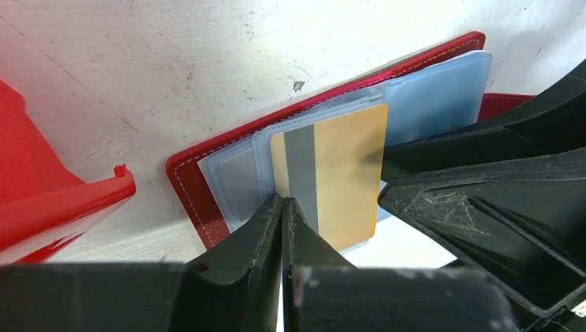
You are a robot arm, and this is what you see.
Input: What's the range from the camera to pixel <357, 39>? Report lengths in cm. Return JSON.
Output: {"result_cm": 13.4}
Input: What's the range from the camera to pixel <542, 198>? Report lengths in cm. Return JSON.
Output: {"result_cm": 13.0}
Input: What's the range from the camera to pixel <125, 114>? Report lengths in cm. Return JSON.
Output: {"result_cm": 10.8}
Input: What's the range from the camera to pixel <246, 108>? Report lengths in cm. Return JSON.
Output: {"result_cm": 12.8}
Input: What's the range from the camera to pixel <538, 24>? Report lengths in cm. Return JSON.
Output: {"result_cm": 18.7}
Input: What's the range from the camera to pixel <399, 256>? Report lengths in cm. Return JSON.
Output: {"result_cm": 28.1}
